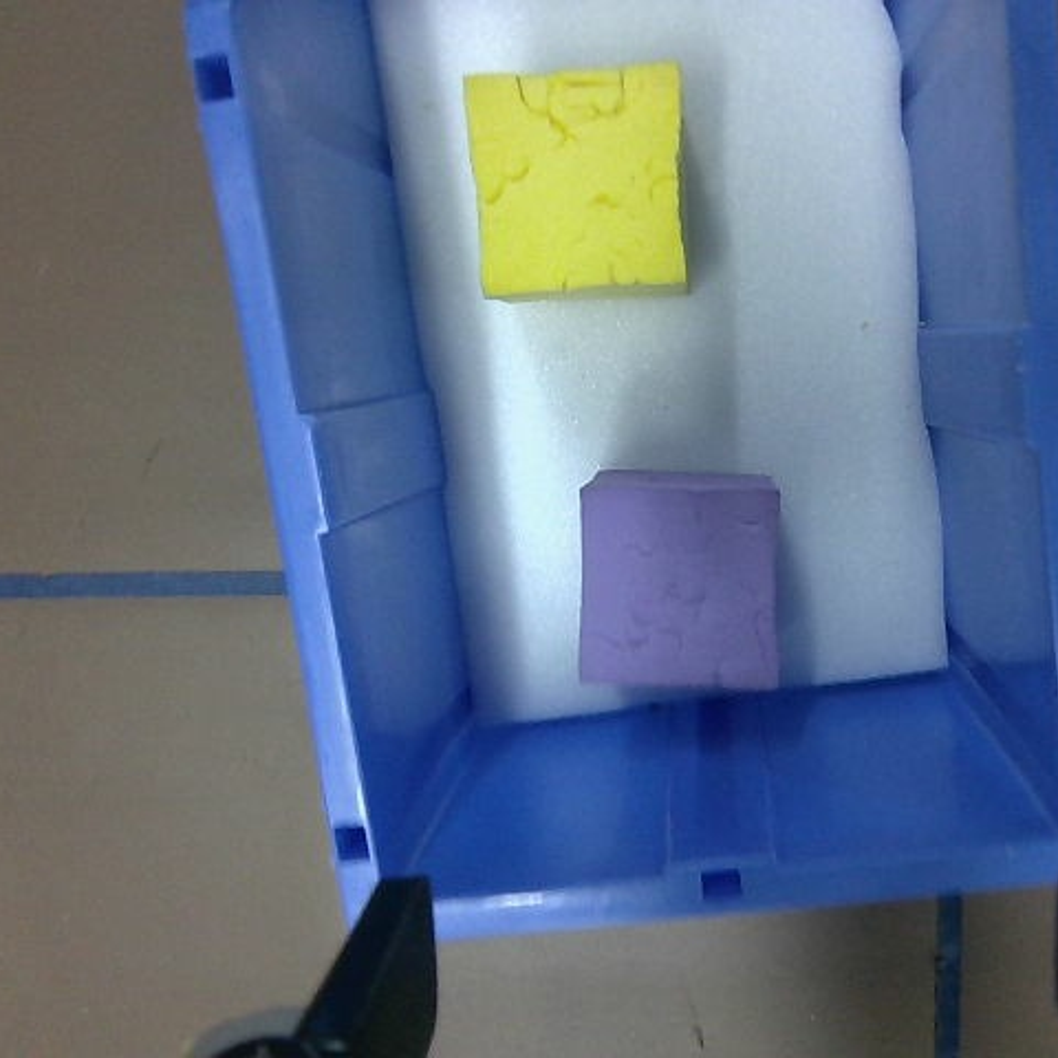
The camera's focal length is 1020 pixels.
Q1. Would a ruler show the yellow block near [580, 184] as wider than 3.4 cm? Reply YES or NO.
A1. YES

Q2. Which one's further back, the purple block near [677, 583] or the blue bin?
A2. The more distant is the purple block.

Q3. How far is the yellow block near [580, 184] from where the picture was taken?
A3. About 28.4 cm.

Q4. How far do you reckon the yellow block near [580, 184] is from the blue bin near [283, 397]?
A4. The distance is about 10.1 cm.

